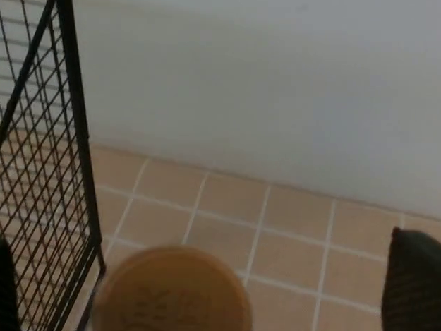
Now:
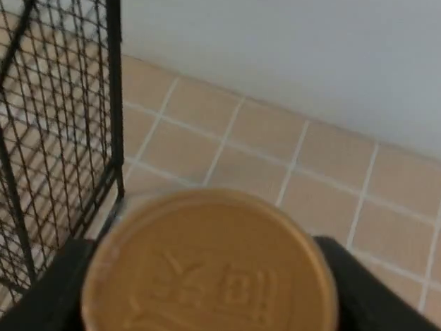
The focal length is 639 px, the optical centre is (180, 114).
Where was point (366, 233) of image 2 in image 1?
[335, 278]
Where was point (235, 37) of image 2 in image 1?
[192, 114]
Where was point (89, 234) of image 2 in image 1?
[74, 309]
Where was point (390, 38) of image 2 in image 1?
[325, 100]
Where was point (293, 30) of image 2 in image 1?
[242, 102]
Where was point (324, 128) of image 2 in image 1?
[285, 189]
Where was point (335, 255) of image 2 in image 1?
on the gripper
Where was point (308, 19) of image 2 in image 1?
[253, 91]
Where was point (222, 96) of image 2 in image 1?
[189, 170]
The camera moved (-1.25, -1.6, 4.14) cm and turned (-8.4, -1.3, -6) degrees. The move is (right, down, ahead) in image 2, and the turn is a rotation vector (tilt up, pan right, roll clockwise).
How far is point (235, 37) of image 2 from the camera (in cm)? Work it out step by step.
Match in image 1: (192, 114)
Lens distortion: small
Corrected for the turn = (192, 114) rotated by (8.4, 1.3, 6) degrees = (212, 22)
Shift in x = 212 - 235 = -23 px
Pixels from centre = 212 - 180 = 32 px
Depth = (focal length · move right - pixels from centre · move ahead) / shift = (639 · (-1.25) - 32 · 4.14) / (-23) = (-798.75 - 132.48) / (-23) = -931.23 / (-23) = 40.5 cm
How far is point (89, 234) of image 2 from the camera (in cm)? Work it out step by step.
Match in image 1: (74, 309)
Lens distortion: small
Corrected for the turn = (74, 309) rotated by (8.4, 1.3, 6) degrees = (78, 199)
Shift in y = 199 - 234 = -35 px
Pixels from centre = 199 - 114 = 85 px
Depth = (focal length · move down - pixels from centre · move ahead) / shift = (639 · (-1.6) - 85 · 4.14) / (-35) = (-1022.4 - 351.9) / (-35) = -1374.3 / (-35) = 39.3 cm
